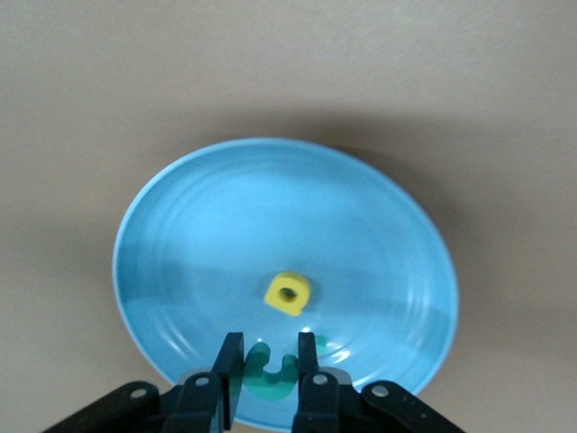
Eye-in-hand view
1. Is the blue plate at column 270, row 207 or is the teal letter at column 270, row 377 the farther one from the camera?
blue plate
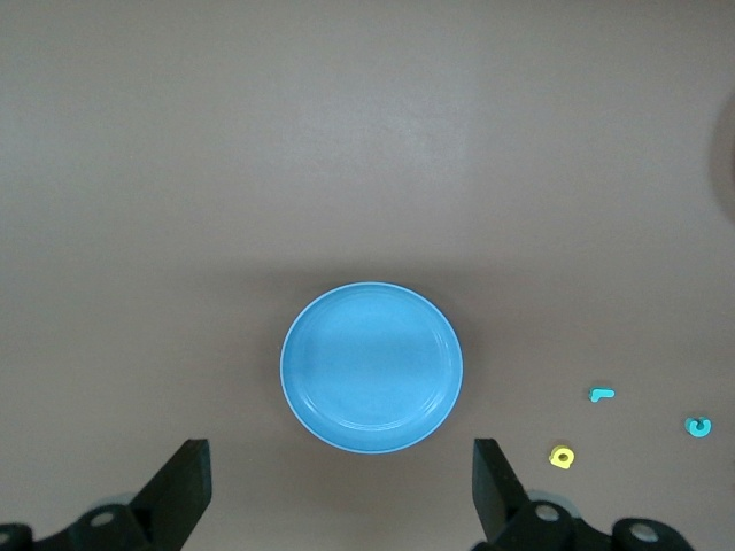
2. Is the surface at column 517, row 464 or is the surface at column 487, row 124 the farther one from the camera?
surface at column 517, row 464
